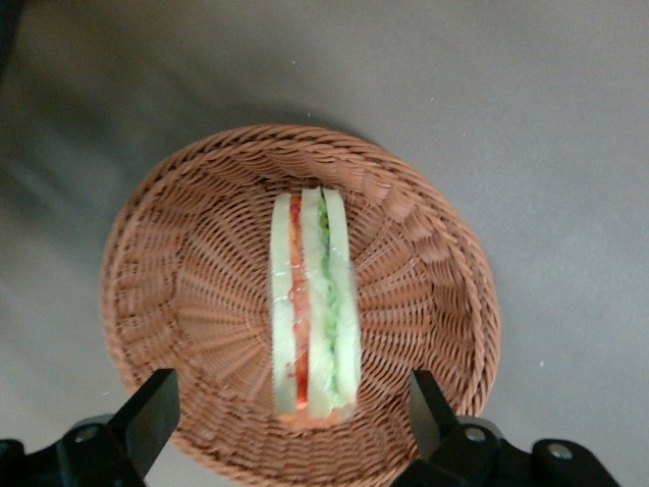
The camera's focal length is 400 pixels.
The spot at pixel (426, 46) is how far from the camera?
1) 523 mm 2) 267 mm
2
Report the depth value at the reddish-brown wicker basket at (152, 275).
1) 318 mm 2) 161 mm
1
Has the sandwich at (312, 306) got more than 120 mm of space between it and the camera?
1) No 2) Yes
2
Tell me the distance from the viewpoint to the spot at pixel (293, 183).
1) 543 mm 2) 294 mm 3) 1002 mm
2
Checking: how far is the spot at pixel (52, 290) from my camera right now?
1) 185 mm 2) 369 mm 3) 738 mm
2
how far away is the spot at pixel (72, 357) from the camera in this shot
1) 670 mm 2) 386 mm
2
depth of the spot at pixel (414, 251)
1) 144 mm 2) 292 mm 3) 416 mm 4) 205 mm
2
